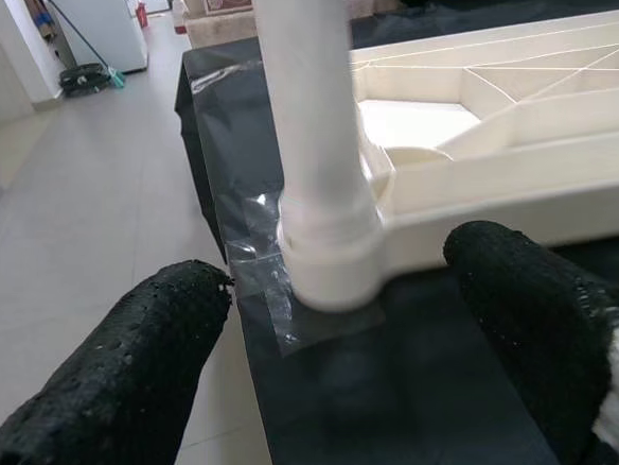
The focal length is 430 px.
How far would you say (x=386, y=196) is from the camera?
21.7 cm

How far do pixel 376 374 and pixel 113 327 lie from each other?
140 millimetres

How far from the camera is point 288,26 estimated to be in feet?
0.524

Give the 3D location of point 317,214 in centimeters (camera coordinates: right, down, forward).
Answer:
(0.4, -0.8, 20.3)

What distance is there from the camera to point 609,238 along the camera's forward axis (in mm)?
233

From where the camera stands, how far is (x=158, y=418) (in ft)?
0.227

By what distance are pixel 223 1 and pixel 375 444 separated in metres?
1.124

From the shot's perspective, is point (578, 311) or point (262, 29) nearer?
point (578, 311)

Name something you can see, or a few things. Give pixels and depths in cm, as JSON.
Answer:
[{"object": "leg", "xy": [318, 166], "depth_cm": 18.9}]

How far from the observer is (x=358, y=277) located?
215 mm

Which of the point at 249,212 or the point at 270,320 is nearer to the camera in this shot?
the point at 270,320

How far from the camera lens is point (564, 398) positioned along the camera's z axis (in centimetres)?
6.7

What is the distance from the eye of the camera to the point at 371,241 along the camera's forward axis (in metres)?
0.211

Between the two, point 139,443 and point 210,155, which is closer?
point 139,443

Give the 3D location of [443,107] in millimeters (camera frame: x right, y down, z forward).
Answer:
(112, -104, 360)

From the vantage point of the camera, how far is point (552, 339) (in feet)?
0.221

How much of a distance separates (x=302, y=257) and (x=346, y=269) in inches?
0.87

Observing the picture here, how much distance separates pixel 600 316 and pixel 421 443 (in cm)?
12.0
